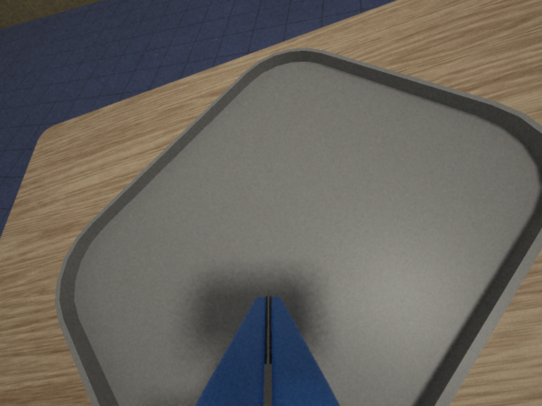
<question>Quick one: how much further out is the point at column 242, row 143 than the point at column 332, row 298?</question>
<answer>2.3 inches</answer>
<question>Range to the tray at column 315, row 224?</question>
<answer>5.4 inches</answer>
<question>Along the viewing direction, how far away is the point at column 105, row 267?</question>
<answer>6.4 inches</answer>
